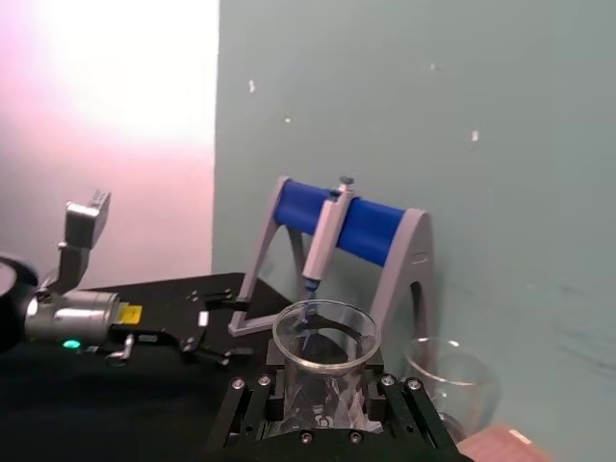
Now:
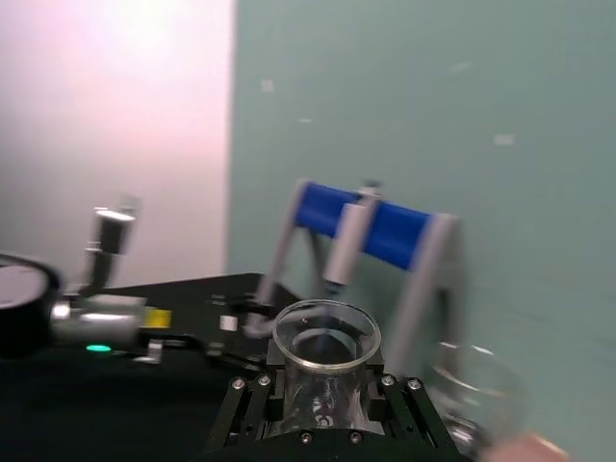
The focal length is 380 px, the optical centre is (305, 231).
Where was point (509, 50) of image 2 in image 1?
[480, 49]
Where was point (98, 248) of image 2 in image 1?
[63, 242]
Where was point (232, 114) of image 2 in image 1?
[217, 113]
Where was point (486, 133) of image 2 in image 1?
[459, 130]
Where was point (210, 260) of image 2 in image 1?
[196, 260]
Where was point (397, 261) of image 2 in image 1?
[373, 257]
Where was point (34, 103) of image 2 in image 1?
[13, 100]
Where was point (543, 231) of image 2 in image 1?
[513, 226]
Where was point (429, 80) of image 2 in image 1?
[405, 79]
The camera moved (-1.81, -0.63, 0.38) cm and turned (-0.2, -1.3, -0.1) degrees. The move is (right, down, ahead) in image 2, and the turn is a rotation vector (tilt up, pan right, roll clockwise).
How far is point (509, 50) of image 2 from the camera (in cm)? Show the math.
In image 1: (480, 49)
Lens distortion: small
Without the rotation = (480, 49) rotated by (0.2, 1.3, 0.1) degrees = (491, 46)
Parallax in x = 491 − 509 = -18 px
Pixels from centre = 491 − 305 = 186 px
Depth = (focal length × move right − pixels from centre × move ahead) ÷ parallax = (380 × (-1.81) − 186 × 0.38) ÷ (-18) = (-687.8 − 70.68) ÷ (-18) = -758.48 ÷ (-18) = 42.1 cm
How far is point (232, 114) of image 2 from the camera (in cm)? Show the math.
In image 1: (217, 113)
Lens distortion: small
Without the rotation = (217, 113) rotated by (0.2, 1.3, 0.1) degrees = (226, 112)
Parallax in x = 226 − 232 = -6 px, too small to triangulate
Estimated depth ≈ 106.0 cm
